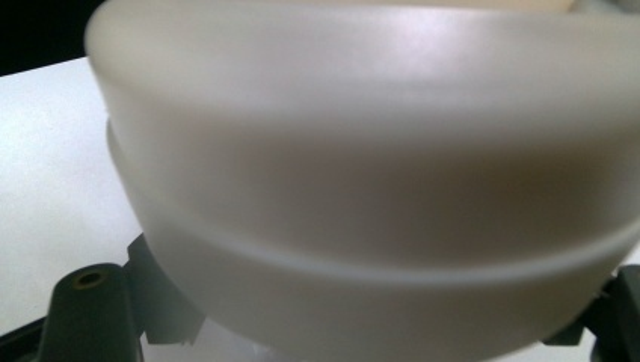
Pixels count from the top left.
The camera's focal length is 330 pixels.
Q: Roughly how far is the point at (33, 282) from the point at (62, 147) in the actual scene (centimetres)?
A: 11.8 cm
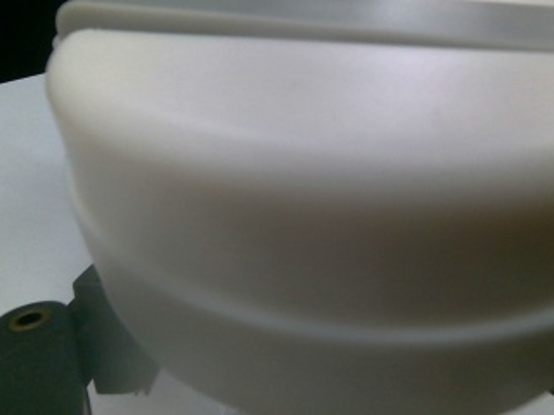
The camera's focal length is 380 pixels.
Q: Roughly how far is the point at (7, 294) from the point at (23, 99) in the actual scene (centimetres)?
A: 23.9 cm
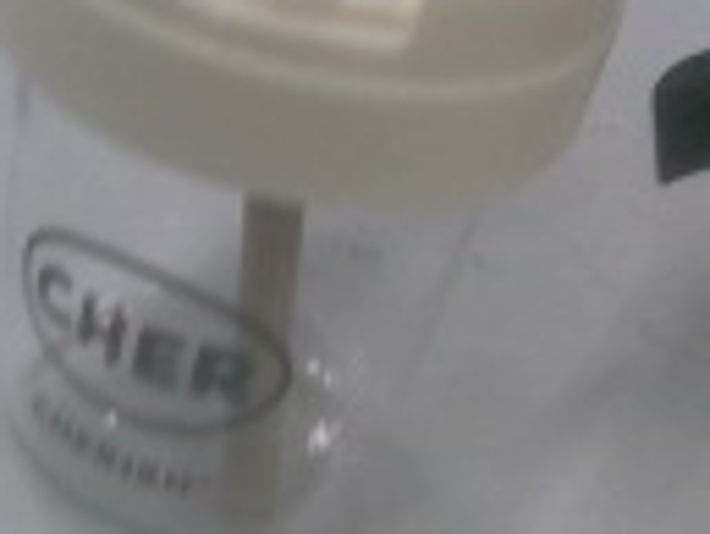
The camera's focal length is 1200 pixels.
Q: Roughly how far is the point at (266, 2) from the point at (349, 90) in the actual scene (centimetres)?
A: 1.3 cm
